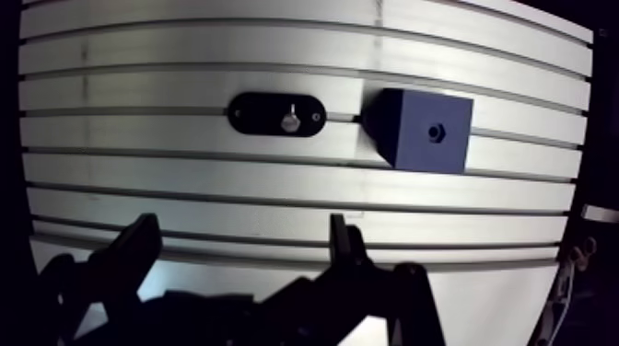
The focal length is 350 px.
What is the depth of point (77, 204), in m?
0.397
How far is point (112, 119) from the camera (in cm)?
37.0
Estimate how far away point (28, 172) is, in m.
0.382
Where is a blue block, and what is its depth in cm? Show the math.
Position in the image: (415, 121)
Edges: (411, 171), (419, 91)
Size in pixels = √((419 - 411)² + (171 - 91)²) = 80 px
Actual size ≈ 7.5 cm
Depth = focal length · actual size / size in pixels = 350 · 7.5 / 80 = 32.8 cm
